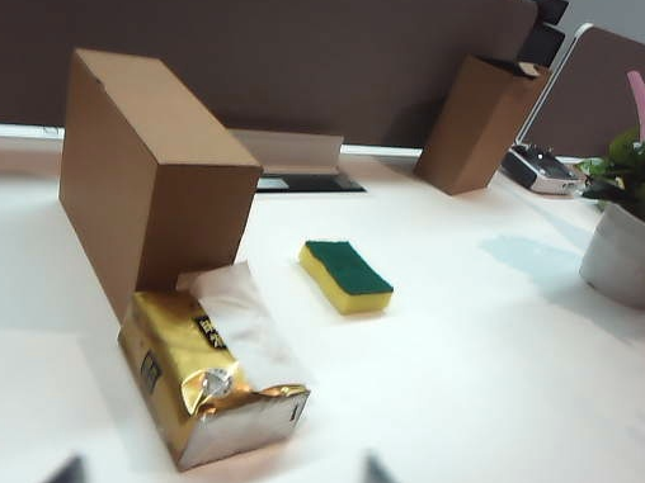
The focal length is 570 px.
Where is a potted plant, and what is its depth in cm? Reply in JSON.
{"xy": [629, 261], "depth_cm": 87.8}
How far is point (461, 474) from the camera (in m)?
0.492
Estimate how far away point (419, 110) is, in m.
1.124
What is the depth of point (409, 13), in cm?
94.8
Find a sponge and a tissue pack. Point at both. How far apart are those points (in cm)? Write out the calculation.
Sponge: pixel (354, 289), depth ≈ 63.7 cm
Tissue pack: pixel (211, 417), depth ≈ 39.0 cm
Offset in the image plane ≈ 14.6 cm
Depth offset = 63.7 - 39.0 = 24.7 cm
Straight-line distance = sqrt(offset in the image plane^2 + depth offset^2) = sqrt(14.6^2 + 24.7^2) = 28.7 cm
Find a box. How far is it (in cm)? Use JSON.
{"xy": [158, 181], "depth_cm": 42.5}
